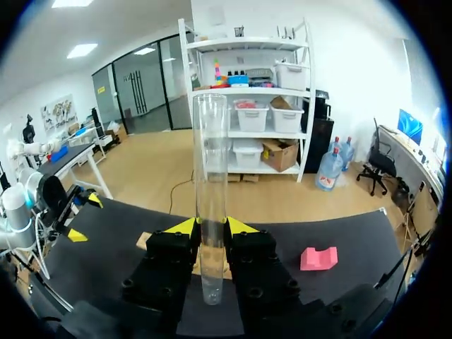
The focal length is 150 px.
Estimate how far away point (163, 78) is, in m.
2.835
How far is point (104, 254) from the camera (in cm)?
26.7
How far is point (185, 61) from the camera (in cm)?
109.1
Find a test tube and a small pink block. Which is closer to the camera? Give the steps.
Test tube: pixel (210, 143), depth: about 9.2 cm
Small pink block: pixel (314, 260), depth: about 20.6 cm
Comparison: 9.2 < 20.6
Closer: test tube
